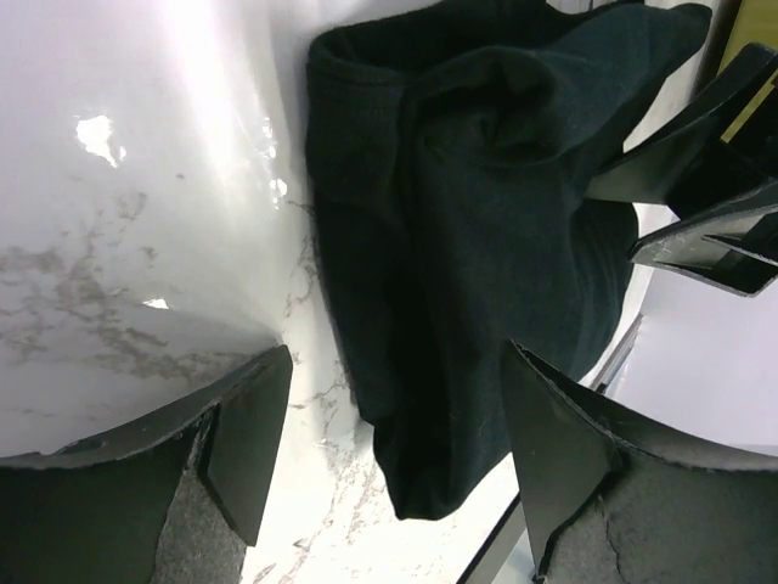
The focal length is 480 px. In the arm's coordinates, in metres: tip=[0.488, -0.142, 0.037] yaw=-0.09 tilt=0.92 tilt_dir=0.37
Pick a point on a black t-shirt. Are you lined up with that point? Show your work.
Black t-shirt: at (474, 242)
Where the gripper would land if lowered straight down: (343, 329)
Offset right in the picture ≈ 0.032 m
Offset up in the picture ≈ 0.029 m
Picture right, in the arm's axes = (cos(yaw), sin(yaw)) = (cos(-0.09), sin(-0.09)) = (0.996, -0.090)
Picture up, in the arm's axes = (-sin(yaw), cos(yaw)) = (0.090, 0.996)
Move = offset right × picture right + offset up × picture up = 0.032 × (0.996, -0.090) + 0.029 × (0.090, 0.996) = (0.034, 0.026) m
Target = tip + move = (0.488, -0.142) + (0.034, 0.026) = (0.522, -0.116) m
Distance to move = √(0.034² + 0.026²) = 0.043 m
Lined up (within 0.02 m)? 0.043 ≥ 0.02, so no
